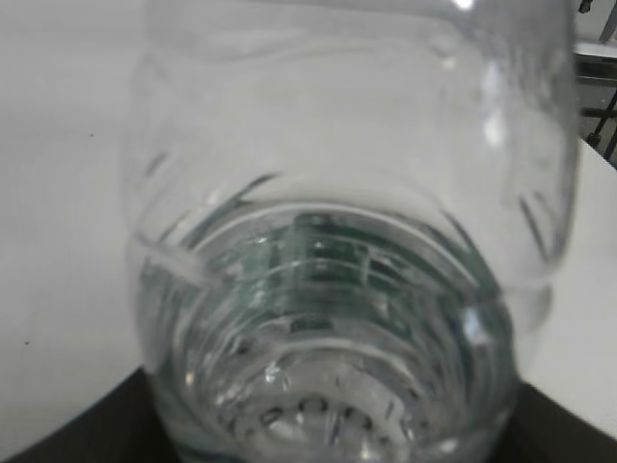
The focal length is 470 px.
**Question:** Please report the distance between the lens and pixel <321, 110>.
Options: 9.4cm | 16.2cm | 27.9cm | 5.5cm
**Answer:** 27.9cm

**Question:** I'm wondering how far pixel <321, 110> is from pixel <565, 208>.
Options: 7.1cm | 1.9cm | 13.9cm | 3.6cm
**Answer:** 13.9cm

**Question:** In terms of depth, which comes first from the camera: pixel <128, 280> or pixel <216, 142>?
Options: pixel <216, 142> | pixel <128, 280>
**Answer:** pixel <128, 280>

**Question:** If you measured straight from pixel <116, 278> to pixel <128, 280> with a ruler, what would you get, in cm?
**Answer:** 0.5cm.

**Question:** Distance of pixel <47, 260> from the lens?
Options: 10.8cm | 17.7cm
**Answer:** 17.7cm

**Question:** Could you estimate how far pixel <565, 208> is from the camera?
Options: 22.9cm | 5.6cm | 11.4cm
**Answer:** 22.9cm

**Question:** From this vantage point, how far off is pixel <116, 278>?
Options: 34.8cm | 70.0cm | 17.3cm
**Answer:** 17.3cm

**Question:** Estimate the camera's range to pixel <83, 308>.
Options: 16.2cm | 9.3cm | 5.3cm
**Answer:** 16.2cm

